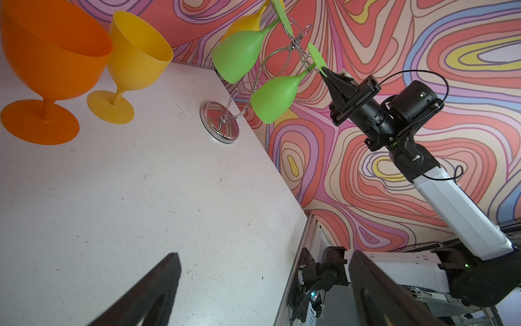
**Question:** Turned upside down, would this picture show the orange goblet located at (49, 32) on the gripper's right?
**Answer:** yes

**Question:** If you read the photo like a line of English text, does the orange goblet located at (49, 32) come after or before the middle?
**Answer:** before

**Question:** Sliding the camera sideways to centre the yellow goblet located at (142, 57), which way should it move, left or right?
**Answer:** left

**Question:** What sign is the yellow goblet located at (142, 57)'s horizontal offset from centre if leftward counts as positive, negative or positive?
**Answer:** positive

